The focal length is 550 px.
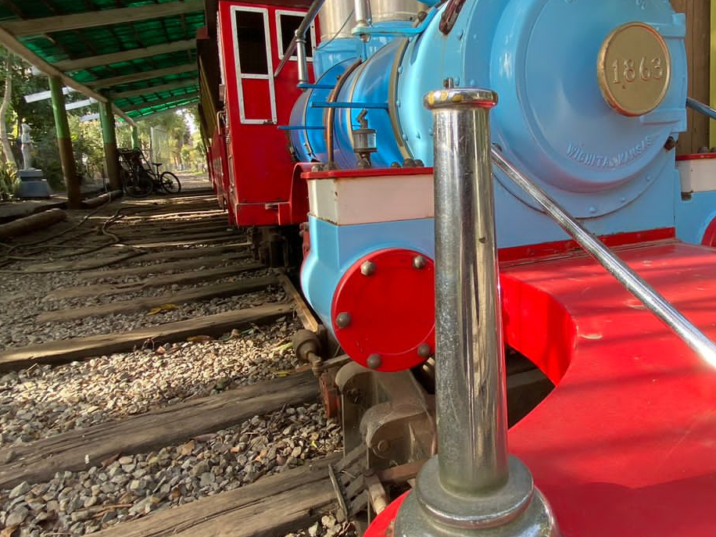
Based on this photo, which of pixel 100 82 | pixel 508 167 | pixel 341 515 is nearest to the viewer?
pixel 508 167

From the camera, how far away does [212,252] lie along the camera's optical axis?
6866mm

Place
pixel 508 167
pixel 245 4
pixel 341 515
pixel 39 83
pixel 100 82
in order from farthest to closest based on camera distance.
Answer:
pixel 39 83, pixel 100 82, pixel 245 4, pixel 341 515, pixel 508 167

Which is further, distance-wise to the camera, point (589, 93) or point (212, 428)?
point (212, 428)

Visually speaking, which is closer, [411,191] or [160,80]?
[411,191]

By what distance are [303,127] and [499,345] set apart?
292cm

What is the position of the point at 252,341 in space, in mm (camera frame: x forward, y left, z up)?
(3568, 600, -428)

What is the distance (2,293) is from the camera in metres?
5.53

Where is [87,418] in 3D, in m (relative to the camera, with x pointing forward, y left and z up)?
(2.80, 1.16, -0.65)

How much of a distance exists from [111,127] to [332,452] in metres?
20.3

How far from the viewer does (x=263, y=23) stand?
428 cm

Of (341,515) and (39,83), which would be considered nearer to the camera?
(341,515)

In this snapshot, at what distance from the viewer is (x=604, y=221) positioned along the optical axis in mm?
1800

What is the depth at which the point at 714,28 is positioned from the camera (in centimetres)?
260

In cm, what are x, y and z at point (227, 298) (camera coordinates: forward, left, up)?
(475, 100, -22)

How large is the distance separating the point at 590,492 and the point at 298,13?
14.3 ft

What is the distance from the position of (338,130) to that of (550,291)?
6.01ft

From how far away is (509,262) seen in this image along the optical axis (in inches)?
67.6

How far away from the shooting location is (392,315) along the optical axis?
1563mm

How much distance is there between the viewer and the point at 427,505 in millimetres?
599

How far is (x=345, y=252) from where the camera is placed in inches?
60.0

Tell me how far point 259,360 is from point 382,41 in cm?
186

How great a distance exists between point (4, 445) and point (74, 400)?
1.22 ft
